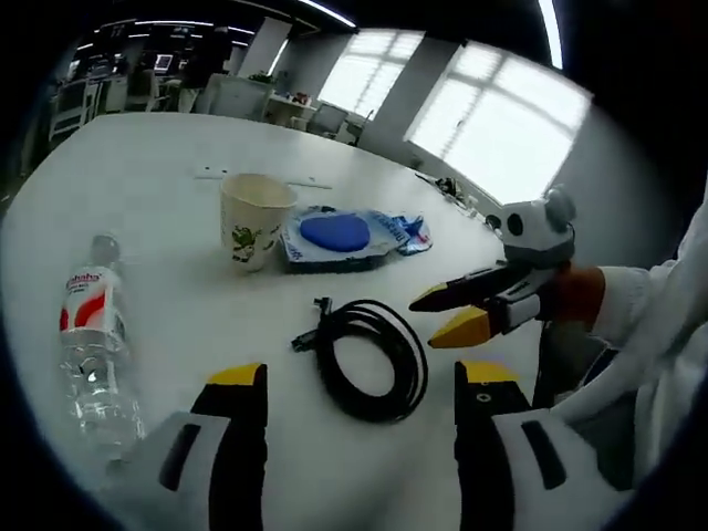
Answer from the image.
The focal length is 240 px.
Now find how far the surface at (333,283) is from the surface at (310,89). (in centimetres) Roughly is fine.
518 centimetres

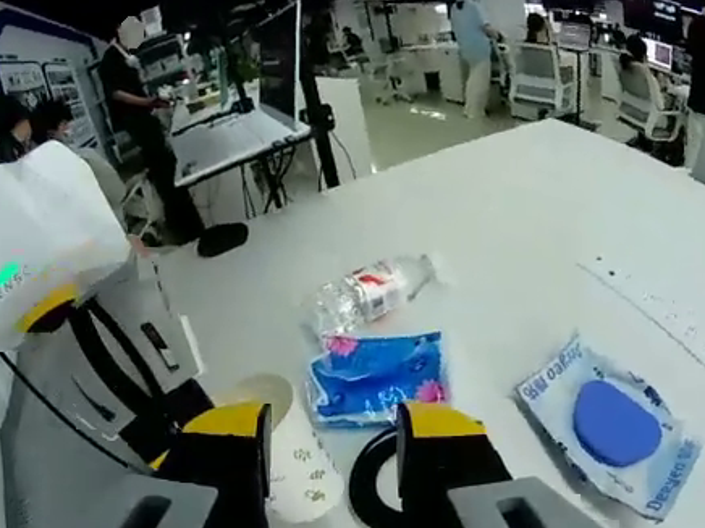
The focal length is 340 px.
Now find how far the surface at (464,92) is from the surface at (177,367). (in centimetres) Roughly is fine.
423 centimetres

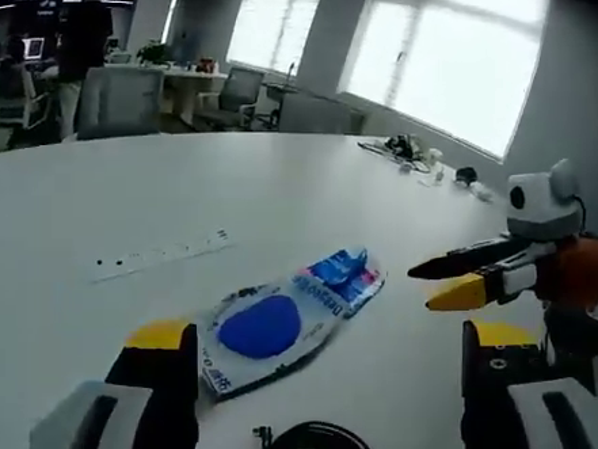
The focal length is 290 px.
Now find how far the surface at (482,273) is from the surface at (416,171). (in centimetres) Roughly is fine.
121 centimetres

